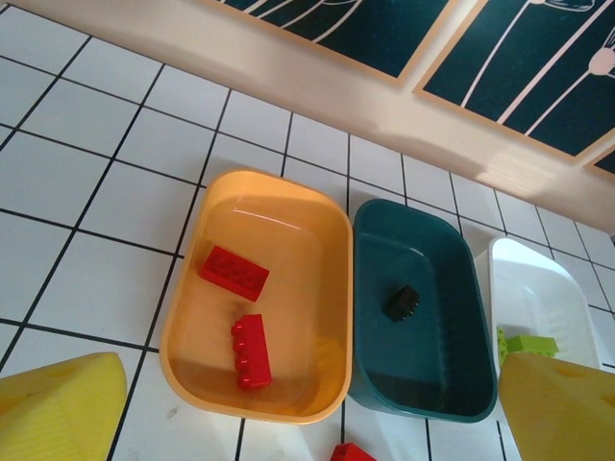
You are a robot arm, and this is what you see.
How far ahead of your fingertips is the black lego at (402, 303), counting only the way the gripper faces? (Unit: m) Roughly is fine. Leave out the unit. 0.29
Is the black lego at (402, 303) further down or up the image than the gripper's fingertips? up
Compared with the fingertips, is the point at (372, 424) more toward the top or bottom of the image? bottom
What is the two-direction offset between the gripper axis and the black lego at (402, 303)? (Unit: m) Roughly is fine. 0.11 to the right and 0.19 down
